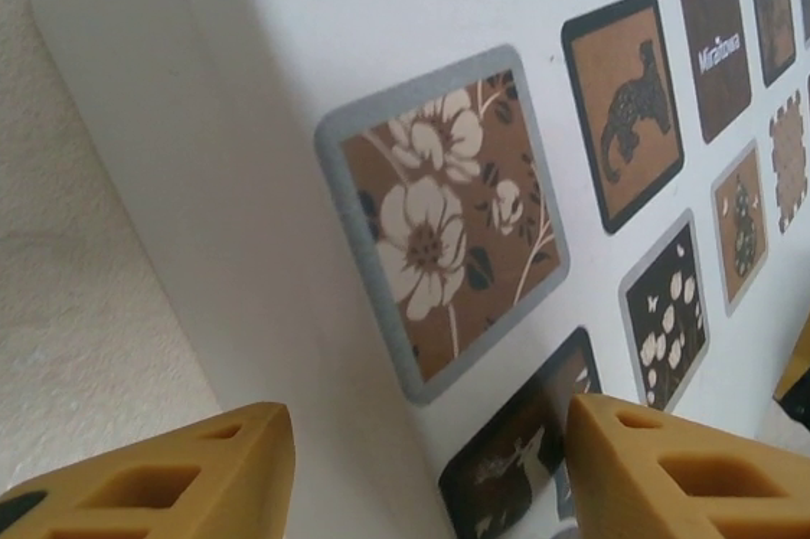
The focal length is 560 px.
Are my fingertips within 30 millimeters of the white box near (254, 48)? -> nope
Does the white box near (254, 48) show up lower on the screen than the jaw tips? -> nope
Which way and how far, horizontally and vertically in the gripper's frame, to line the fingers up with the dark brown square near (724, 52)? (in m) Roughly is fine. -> right: 0.08, up: 0.05
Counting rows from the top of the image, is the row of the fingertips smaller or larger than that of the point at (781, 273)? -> larger
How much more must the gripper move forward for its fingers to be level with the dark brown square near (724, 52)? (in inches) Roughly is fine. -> 3
